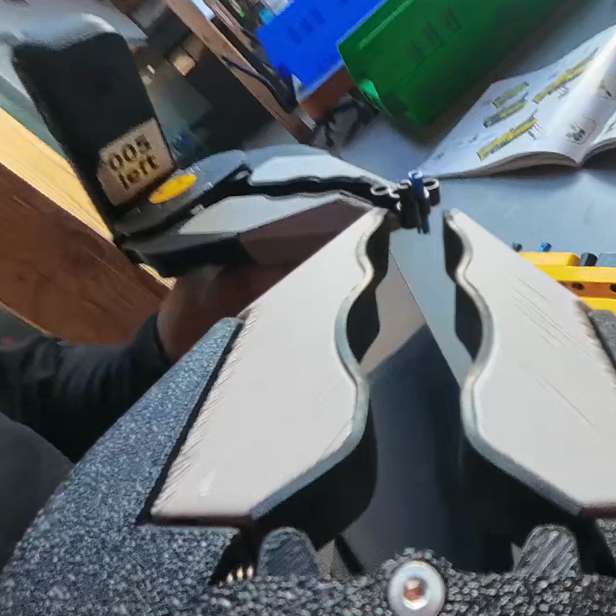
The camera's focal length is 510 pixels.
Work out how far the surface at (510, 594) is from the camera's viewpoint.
The surface at (510, 594) sits about 50 mm away.
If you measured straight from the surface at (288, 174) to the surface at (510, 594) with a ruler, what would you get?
~205 mm
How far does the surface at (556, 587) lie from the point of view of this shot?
About 50 mm from the camera.
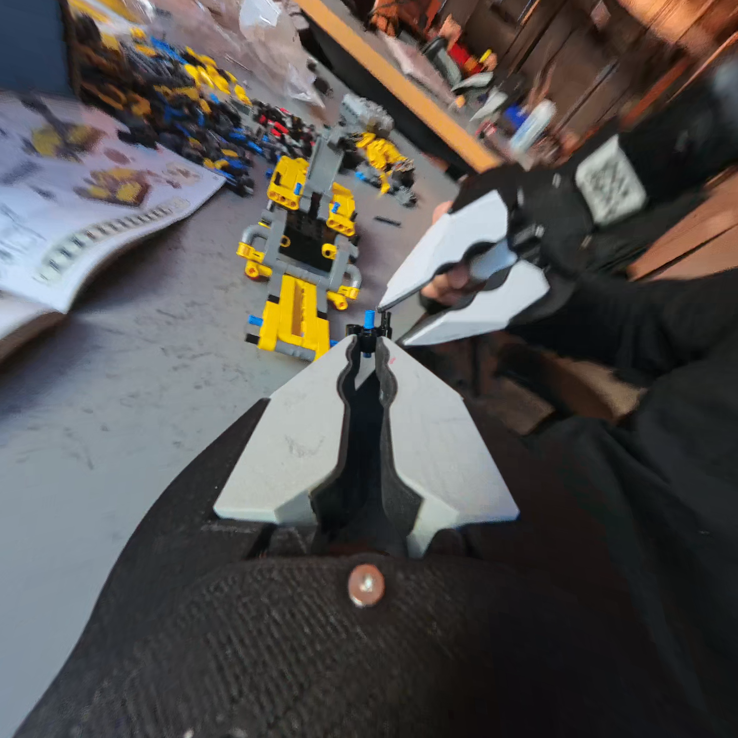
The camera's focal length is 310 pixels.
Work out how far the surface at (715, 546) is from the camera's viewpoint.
The surface at (715, 546) sits about 164 mm away.
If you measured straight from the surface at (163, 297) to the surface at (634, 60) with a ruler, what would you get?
~7242 mm
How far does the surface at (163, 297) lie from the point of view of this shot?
About 177 mm from the camera.
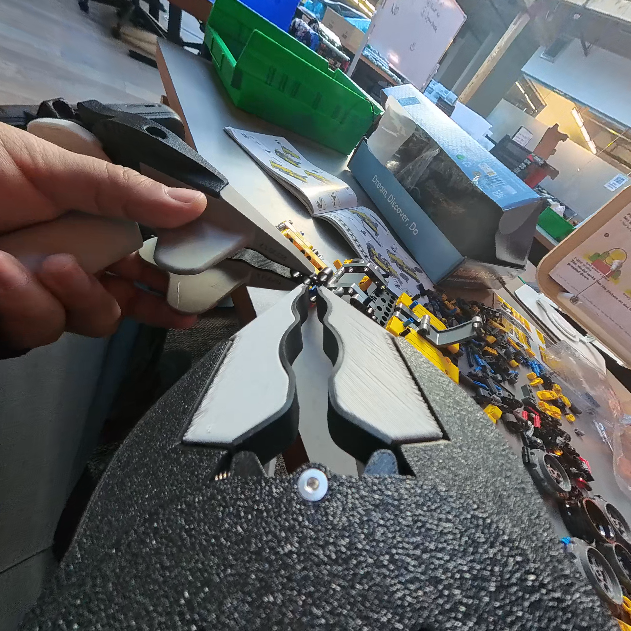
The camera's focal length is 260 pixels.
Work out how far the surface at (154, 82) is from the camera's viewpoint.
The surface at (154, 82) sits about 2004 mm away.
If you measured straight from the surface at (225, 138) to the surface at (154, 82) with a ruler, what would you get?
~2495 mm
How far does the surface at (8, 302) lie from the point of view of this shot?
About 95 mm from the camera.
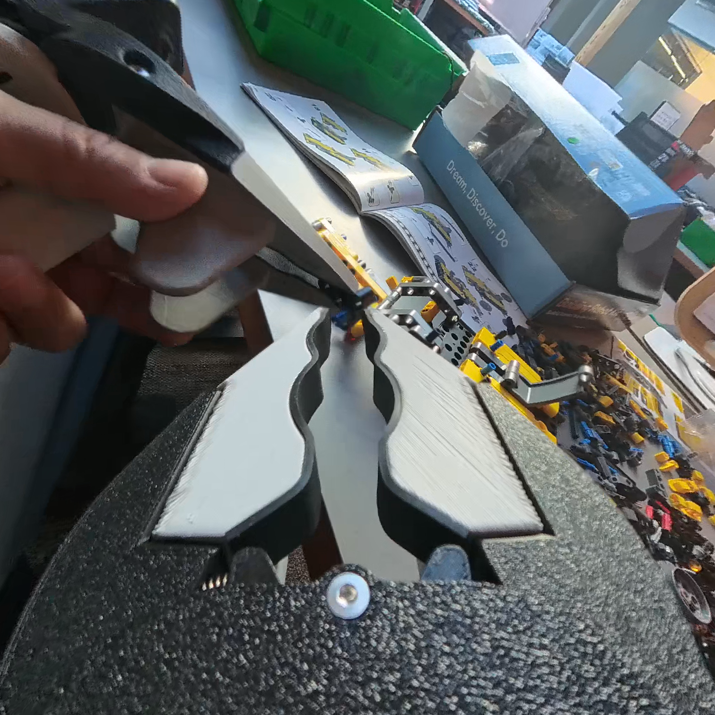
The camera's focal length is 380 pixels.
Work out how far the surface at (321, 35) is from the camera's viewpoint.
The surface at (321, 35) sits about 446 mm away.
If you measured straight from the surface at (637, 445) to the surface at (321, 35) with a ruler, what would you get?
~563 mm
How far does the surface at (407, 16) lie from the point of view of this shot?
About 623 mm from the camera.
